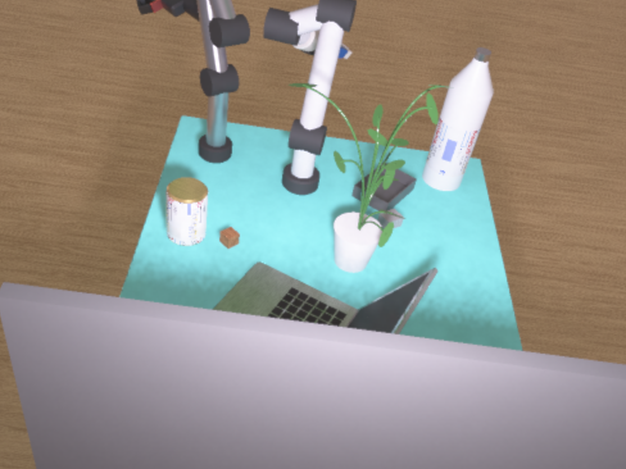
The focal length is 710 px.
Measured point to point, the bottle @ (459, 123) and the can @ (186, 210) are 0.6 m apart.
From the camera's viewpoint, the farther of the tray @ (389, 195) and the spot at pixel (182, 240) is the tray @ (389, 195).
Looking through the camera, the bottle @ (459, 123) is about 1.5 m away.
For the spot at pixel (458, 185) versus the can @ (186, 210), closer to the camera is the can @ (186, 210).
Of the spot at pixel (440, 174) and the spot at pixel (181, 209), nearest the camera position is the spot at pixel (181, 209).
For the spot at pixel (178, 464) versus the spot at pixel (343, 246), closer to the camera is the spot at pixel (178, 464).
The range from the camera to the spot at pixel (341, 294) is 1.3 m.
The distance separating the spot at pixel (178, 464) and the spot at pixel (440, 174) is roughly 0.9 m.
